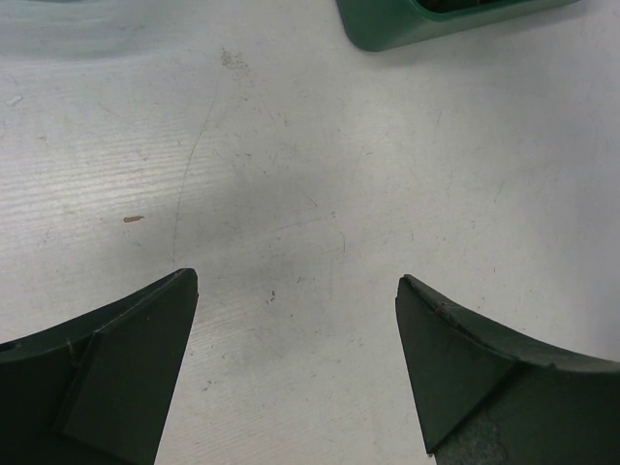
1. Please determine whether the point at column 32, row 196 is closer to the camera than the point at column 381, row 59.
Yes
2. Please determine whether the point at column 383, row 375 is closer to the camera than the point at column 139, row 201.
No
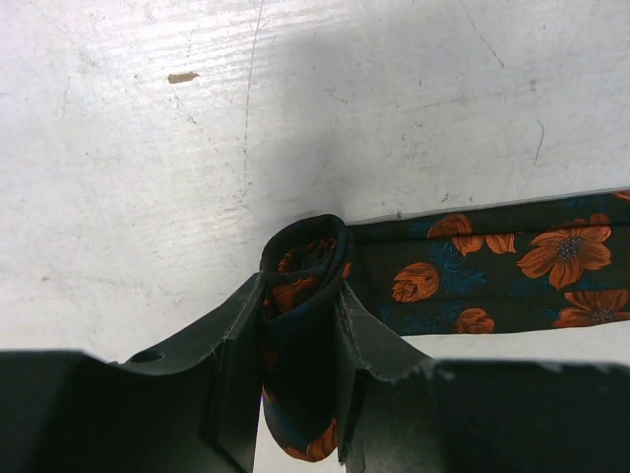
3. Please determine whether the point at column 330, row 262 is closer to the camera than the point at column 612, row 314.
Yes
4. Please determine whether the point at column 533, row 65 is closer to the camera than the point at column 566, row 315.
Yes
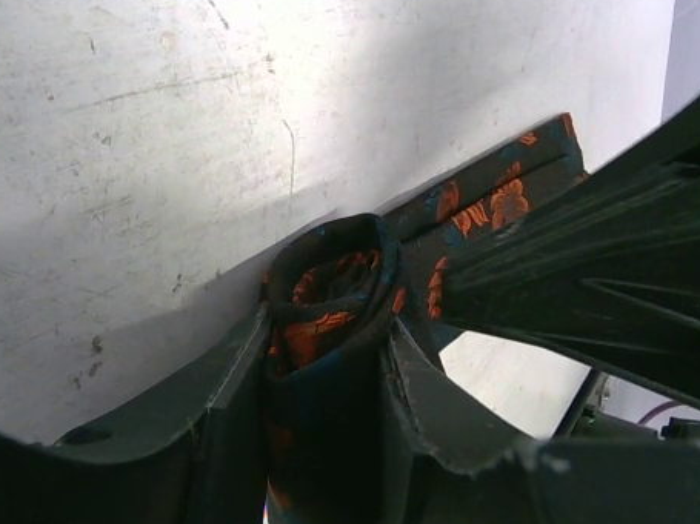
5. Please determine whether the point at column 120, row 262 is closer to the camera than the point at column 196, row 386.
No
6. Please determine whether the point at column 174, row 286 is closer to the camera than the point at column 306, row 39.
Yes
